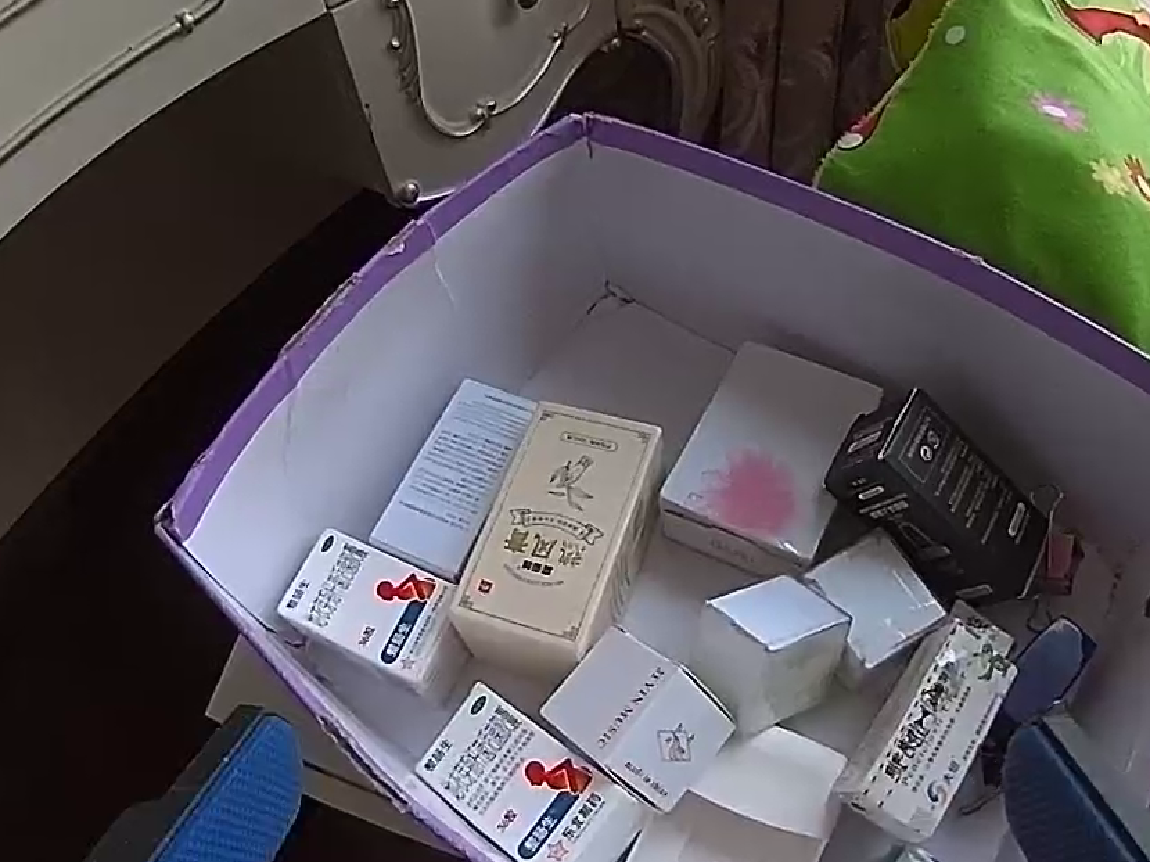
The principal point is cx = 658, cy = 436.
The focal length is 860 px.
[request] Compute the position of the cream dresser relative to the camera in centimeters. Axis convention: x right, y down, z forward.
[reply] (-31.5, -20.0, 30.2)
